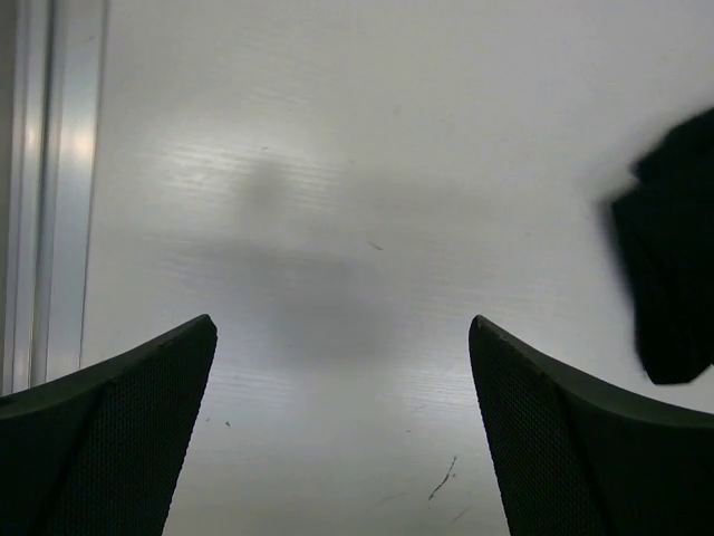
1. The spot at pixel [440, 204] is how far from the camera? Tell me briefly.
About 11.8 inches from the camera.
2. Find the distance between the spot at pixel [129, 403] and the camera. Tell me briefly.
3.7 inches or so.
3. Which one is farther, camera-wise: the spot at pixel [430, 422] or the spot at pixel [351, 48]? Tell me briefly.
the spot at pixel [430, 422]
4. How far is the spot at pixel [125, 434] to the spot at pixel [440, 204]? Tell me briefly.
About 9.7 inches.
